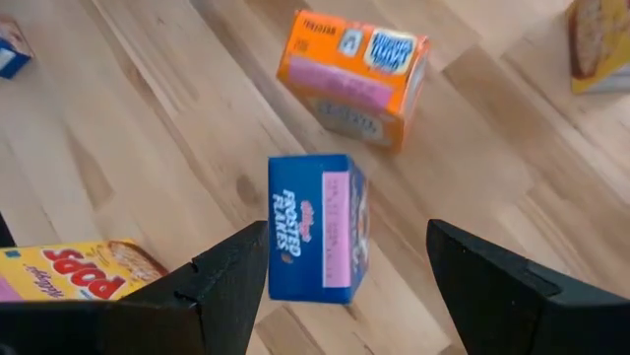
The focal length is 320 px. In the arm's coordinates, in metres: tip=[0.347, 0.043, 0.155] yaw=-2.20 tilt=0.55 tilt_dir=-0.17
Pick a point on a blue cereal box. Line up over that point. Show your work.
Blue cereal box: pixel (316, 226)
Going straight down, the gripper lands at: (385, 225)
Gap right in the picture ≈ -0.024 m
Gap up in the picture ≈ 0.001 m
Picture right, in the arm's axes = (cos(yaw), sin(yaw)) = (cos(-2.20), sin(-2.20)) = (-0.589, -0.808)
Picture up, in the arm's axes = (-sin(yaw), cos(yaw)) = (0.808, -0.589)
Move = gap right · picture right + gap up · picture up = -0.024 · (-0.589, -0.808) + 0.001 · (0.808, -0.589) = (0.015, 0.019) m
Target = tip + move = (0.347, 0.043) + (0.015, 0.019) = (0.362, 0.062) m
Length of the move = √(0.015² + 0.019²) = 0.024 m
Lined up already (within 0.02 m)? 0.024 ≥ 0.02, so no
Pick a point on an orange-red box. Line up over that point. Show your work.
Orange-red box: pixel (352, 80)
Going straight down, the gripper lands at: (385, 225)
Gap right in the picture ≈ -0.006 m
Gap up in the picture ≈ 0.072 m
Picture right, in the arm's axes = (cos(yaw), sin(yaw)) = (cos(-2.20), sin(-2.20)) = (-0.589, -0.808)
Picture up, in the arm's axes = (-sin(yaw), cos(yaw)) = (0.808, -0.589)
Move = gap right · picture right + gap up · picture up = -0.006 · (-0.589, -0.808) + 0.072 · (0.808, -0.589) = (0.062, -0.038) m
Target = tip + move = (0.347, 0.043) + (0.062, -0.038) = (0.409, 0.005) m
Length of the move = √(0.062² + (-0.038)²) = 0.073 m
Lined up already (within 0.02 m)? 0.073 ≥ 0.02, so no
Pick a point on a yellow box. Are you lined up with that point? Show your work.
Yellow box: pixel (69, 271)
Going straight down, the gripper lands at: (385, 225)
Gap right in the picture ≈ -0.222 m
Gap up in the picture ≈ -0.035 m
Picture right, in the arm's axes = (cos(yaw), sin(yaw)) = (cos(-2.20), sin(-2.20)) = (-0.589, -0.808)
Picture up, in the arm's axes = (-sin(yaw), cos(yaw)) = (0.808, -0.589)
Move = gap right · picture right + gap up · picture up = -0.222 · (-0.589, -0.808) + (-0.035) · (0.808, -0.589) = (0.102, 0.200) m
Target = tip + move = (0.347, 0.043) + (0.102, 0.200) = (0.449, 0.243) m
Length of the move = √(0.102² + 0.200²) = 0.225 m
Lined up (within 0.02 m)? 0.225 ≥ 0.02, so no
